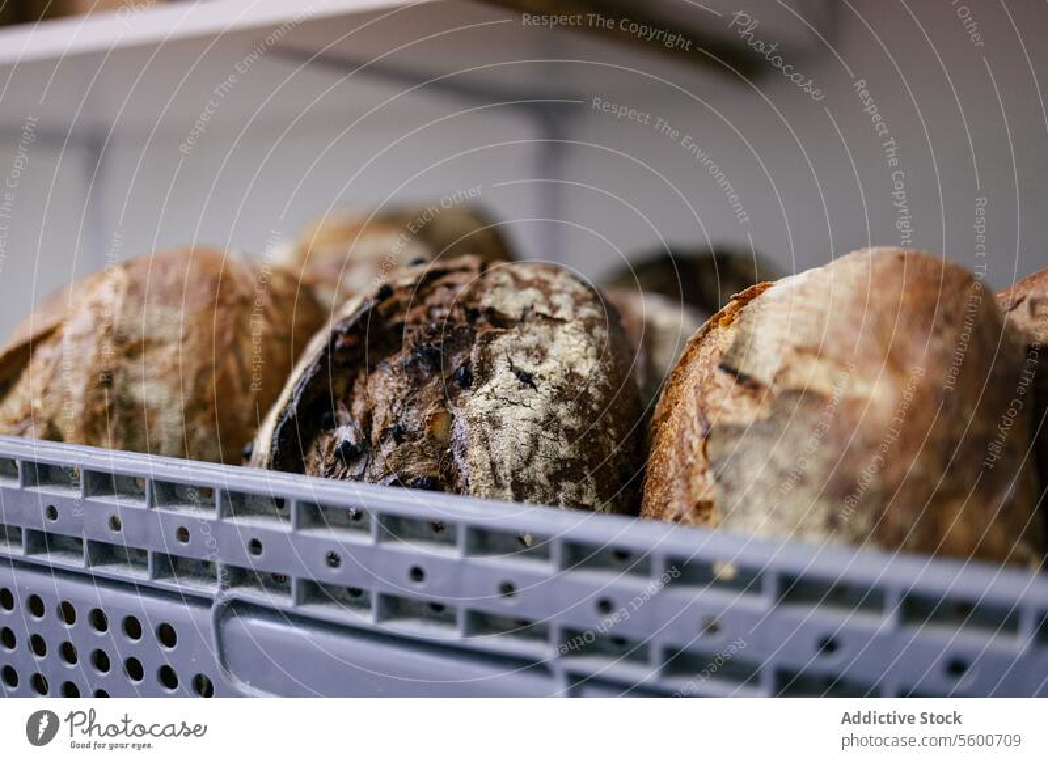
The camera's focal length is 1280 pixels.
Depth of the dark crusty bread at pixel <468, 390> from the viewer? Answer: About 57.4 cm.
